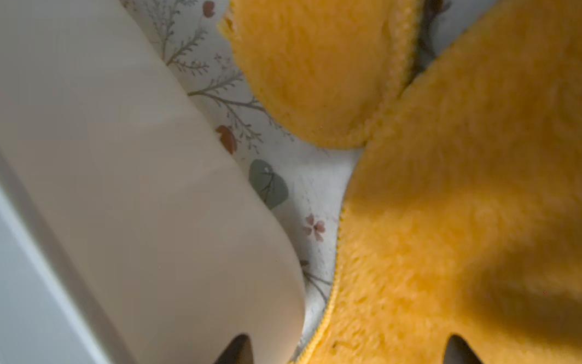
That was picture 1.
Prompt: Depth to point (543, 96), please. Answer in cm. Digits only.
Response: 6.8

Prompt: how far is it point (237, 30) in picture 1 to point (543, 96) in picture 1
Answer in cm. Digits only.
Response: 8.6

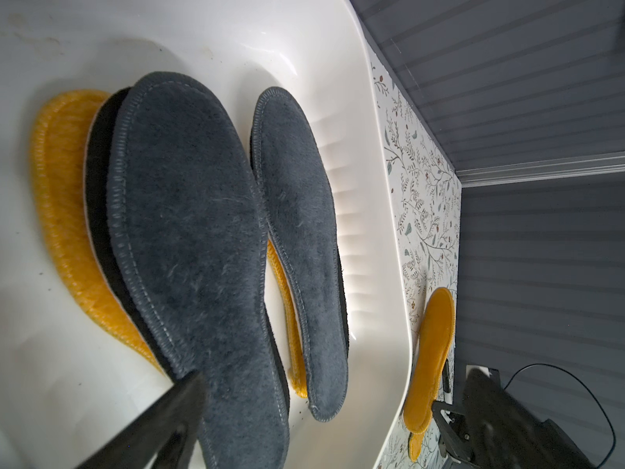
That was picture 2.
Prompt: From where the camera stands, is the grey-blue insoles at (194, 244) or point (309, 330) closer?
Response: grey-blue insoles at (194, 244)

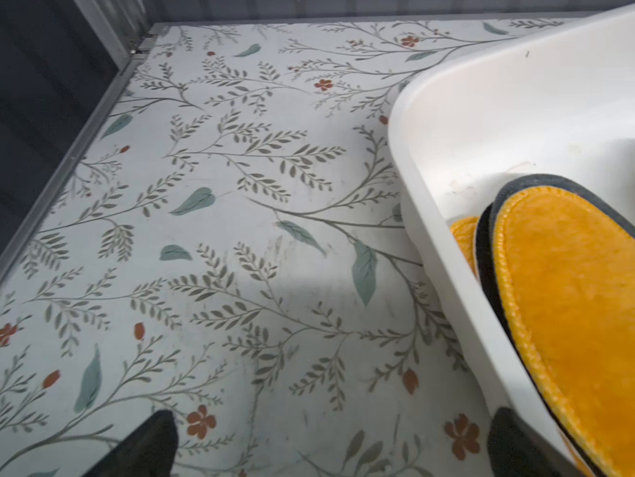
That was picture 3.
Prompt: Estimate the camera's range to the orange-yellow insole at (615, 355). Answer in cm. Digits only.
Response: 12.3

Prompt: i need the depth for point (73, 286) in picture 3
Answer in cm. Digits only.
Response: 21.0

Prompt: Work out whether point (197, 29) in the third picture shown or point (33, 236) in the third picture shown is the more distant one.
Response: point (197, 29) in the third picture shown

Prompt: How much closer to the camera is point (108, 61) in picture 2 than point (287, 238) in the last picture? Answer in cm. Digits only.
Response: 6.2

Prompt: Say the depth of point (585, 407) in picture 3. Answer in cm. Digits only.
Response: 11.6

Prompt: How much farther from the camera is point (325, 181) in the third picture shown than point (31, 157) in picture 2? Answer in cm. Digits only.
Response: 10.1

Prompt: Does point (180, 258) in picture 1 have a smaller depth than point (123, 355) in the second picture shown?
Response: yep

